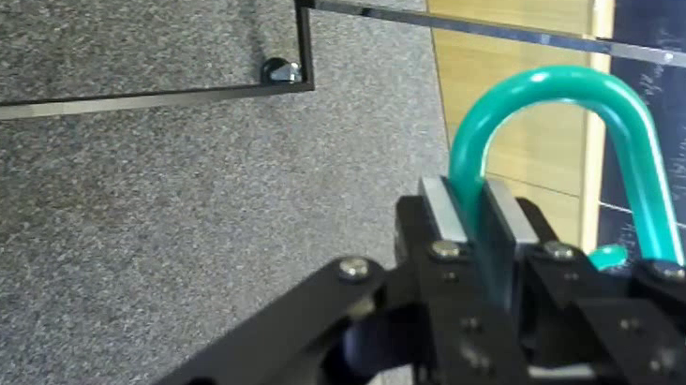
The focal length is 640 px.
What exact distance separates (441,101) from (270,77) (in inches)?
51.02

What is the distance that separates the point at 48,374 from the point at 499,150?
2.068m

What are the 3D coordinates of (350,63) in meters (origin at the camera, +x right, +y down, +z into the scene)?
(0.024, -0.434, 2.119)

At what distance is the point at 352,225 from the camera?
245.3 cm

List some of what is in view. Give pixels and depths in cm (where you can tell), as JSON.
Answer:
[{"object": "carpet", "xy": [141, 218], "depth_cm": 153.3}, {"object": "clothing hanger", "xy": [560, 84]}]

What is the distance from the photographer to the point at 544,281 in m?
0.118

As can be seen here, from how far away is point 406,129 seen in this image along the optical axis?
2.614 m

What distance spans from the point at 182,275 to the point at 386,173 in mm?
1086

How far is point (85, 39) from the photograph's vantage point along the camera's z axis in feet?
4.141

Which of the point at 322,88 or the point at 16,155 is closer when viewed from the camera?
the point at 16,155

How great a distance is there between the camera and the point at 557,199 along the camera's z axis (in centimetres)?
291.8

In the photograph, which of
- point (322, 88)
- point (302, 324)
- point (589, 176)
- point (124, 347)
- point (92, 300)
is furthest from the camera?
point (589, 176)

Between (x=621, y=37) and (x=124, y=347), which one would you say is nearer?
(x=124, y=347)

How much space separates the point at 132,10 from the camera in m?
1.332

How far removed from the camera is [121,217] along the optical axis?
148.1 cm

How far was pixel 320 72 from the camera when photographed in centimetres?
199.4

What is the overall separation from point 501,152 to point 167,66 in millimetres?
1822

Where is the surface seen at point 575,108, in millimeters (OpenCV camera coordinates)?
(908, -331, 2491)
